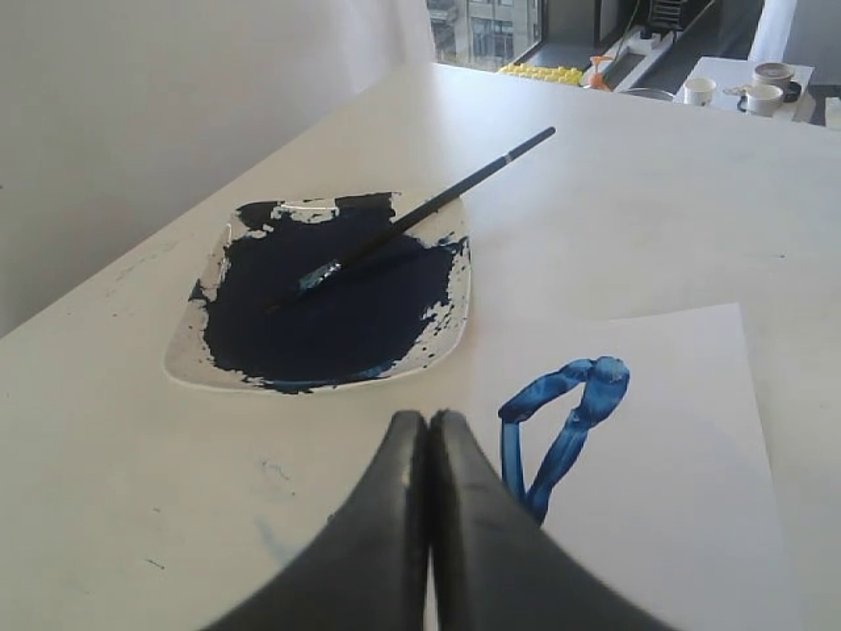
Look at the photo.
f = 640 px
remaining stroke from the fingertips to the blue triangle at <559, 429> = 10 in
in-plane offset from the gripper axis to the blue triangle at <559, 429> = Right by 4 in; down by 6 in
